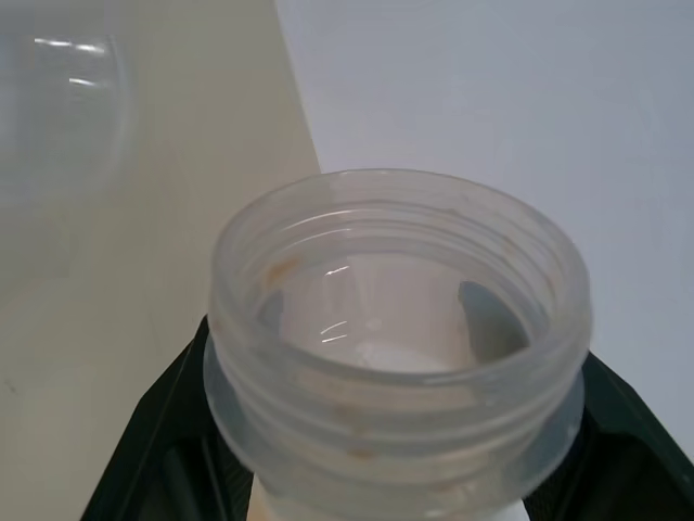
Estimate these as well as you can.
How far into the scene is the surface at (182, 376), counting from the camera? In cm, please. Use a full sentence.
The surface at (182, 376) appears at a camera distance of 6.9 cm.
What's the distance from my viewpoint to the surface at (605, 431)? In cm, please. Use a full sentence.
By my estimate, the surface at (605, 431) is 6.4 cm from the camera.
How far away from the viewer does the surface at (628, 410) sit? In cm, please. Use a full sentence.
The surface at (628, 410) lies at roughly 6.6 cm from the camera.
please estimate depth for the surface at (618, 395)
In cm, please. Use a full sentence.
The surface at (618, 395) lies at roughly 6.8 cm from the camera.
